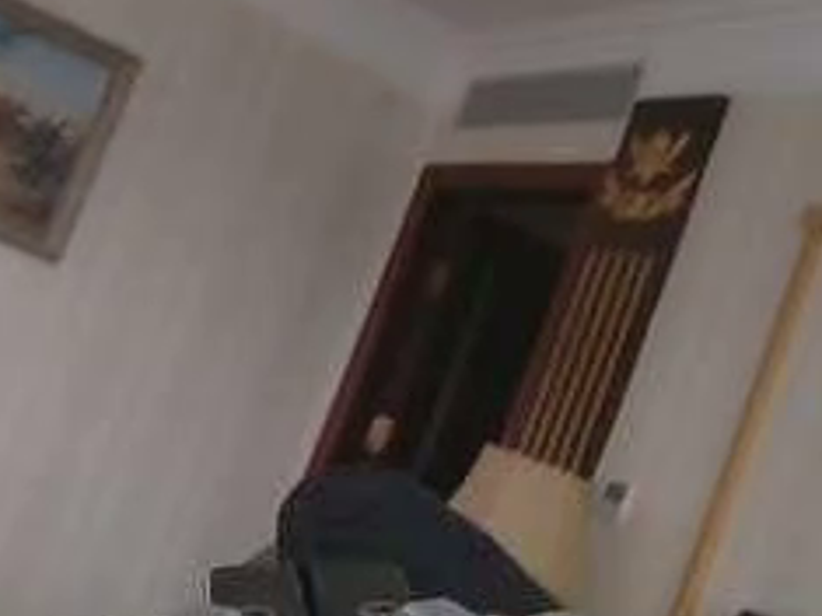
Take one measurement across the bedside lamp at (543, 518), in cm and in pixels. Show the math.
Actual size ≈ 27.1 cm
Endpoints: (474, 467), (584, 549)
Size in pixels = √((584 − 474)² + (549 − 467)²) = 137 px
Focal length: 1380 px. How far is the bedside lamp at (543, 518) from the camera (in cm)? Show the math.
Depth = focal length × actual size ÷ size in pixels = 1380 × 27.1 ÷ 137 = 273.0 cm
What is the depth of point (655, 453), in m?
2.89
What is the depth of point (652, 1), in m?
3.40
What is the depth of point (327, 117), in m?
4.05
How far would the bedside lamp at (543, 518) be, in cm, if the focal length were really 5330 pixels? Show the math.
Depth = focal length × actual size ÷ size in pixels = 5330 × 27.1 ÷ 137 = 1054.3 cm
